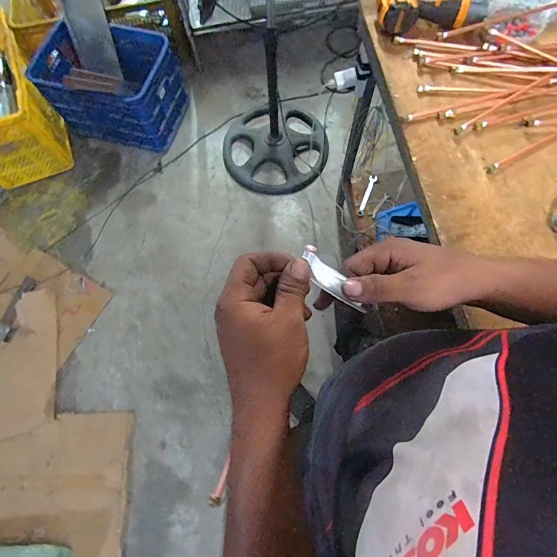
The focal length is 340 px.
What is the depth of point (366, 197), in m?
1.283
